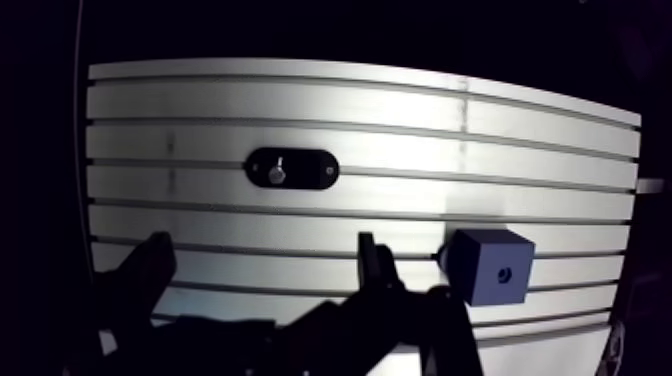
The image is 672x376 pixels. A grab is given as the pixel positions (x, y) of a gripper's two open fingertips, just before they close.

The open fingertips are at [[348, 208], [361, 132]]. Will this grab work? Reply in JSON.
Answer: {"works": false, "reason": "misses"}

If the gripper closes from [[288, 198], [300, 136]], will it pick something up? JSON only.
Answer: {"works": true}

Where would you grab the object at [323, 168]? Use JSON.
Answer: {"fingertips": [[291, 196], [294, 137]]}

